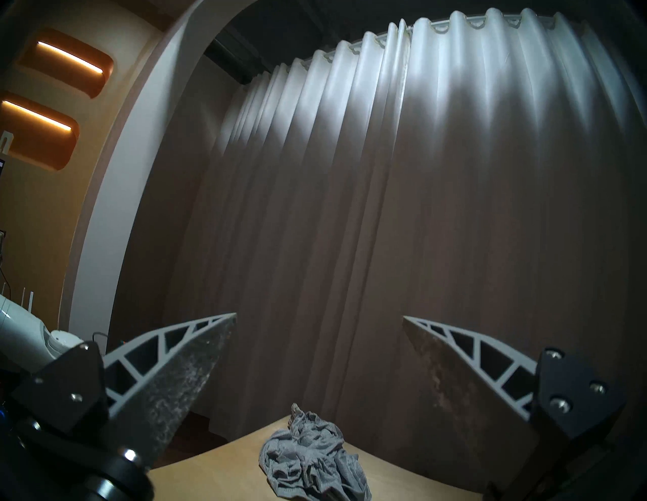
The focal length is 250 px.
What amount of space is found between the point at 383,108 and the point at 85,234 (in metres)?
1.651

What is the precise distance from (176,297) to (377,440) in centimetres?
186.0

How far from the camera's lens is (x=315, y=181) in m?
1.468

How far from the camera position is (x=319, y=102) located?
5.258 ft

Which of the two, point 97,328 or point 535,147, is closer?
point 535,147

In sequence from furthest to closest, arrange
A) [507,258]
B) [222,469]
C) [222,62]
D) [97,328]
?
[222,62] → [97,328] → [507,258] → [222,469]

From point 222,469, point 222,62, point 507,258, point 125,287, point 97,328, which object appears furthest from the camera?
point 222,62

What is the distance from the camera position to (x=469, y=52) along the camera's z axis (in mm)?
1108

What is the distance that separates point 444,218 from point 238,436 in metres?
1.576

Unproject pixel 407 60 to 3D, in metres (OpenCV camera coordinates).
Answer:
(0.535, -1.154, 1.337)

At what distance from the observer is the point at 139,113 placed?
109.1 centimetres

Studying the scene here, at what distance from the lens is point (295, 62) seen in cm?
188.3

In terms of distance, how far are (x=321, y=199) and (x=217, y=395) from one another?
137.2 cm

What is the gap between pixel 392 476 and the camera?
40.2cm

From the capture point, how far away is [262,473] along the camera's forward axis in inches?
13.99

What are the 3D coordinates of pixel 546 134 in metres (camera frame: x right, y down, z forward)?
(0.981, -0.500, 0.864)

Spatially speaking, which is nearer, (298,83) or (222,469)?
(222,469)

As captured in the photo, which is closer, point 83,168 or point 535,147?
point 535,147

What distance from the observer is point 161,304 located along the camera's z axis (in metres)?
2.111

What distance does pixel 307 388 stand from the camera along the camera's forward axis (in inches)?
44.94

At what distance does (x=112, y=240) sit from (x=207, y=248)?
821mm

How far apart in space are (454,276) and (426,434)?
0.632m

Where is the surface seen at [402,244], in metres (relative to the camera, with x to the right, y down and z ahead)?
(0.372, -0.022, 1.092)
